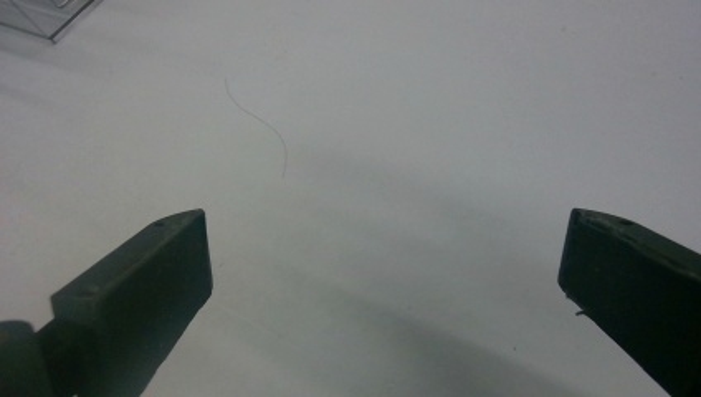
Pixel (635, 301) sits 0.071 m from the camera.
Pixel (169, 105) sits 0.215 m from the camera.
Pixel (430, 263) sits 0.155 m from the camera.
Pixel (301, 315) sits 0.150 m from the camera.
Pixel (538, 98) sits 0.190 m from the camera.
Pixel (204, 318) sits 0.153 m from the camera.
